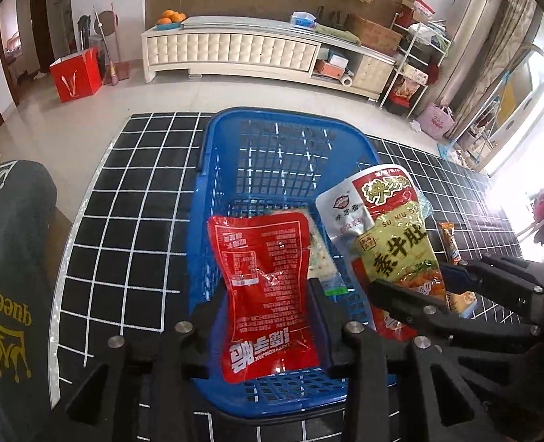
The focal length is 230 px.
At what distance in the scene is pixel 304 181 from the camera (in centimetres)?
30.5

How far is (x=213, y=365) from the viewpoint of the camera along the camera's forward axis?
0.217ft

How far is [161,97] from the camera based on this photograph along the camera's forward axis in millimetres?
1100

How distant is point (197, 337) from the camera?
0.072m

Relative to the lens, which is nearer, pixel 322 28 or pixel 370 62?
pixel 322 28

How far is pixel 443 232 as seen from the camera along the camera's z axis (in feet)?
1.141

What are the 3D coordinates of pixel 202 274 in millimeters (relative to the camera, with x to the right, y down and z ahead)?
(-42, 33, 134)

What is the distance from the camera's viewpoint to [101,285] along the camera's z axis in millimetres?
216

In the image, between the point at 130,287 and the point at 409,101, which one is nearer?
the point at 130,287

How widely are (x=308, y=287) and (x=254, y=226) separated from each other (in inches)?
1.69

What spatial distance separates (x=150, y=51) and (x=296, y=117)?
144.6 cm

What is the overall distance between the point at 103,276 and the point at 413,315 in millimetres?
304

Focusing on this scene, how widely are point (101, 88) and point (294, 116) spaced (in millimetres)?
1738

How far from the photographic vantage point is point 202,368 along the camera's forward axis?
0.062 metres

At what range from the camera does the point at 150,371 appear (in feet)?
0.198

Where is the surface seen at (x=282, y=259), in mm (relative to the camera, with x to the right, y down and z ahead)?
(6, 21, 124)

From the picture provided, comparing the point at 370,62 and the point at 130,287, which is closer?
the point at 130,287

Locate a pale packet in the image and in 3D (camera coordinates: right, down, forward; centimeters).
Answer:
(319, 253), at (5.5, 3.7, 26.2)
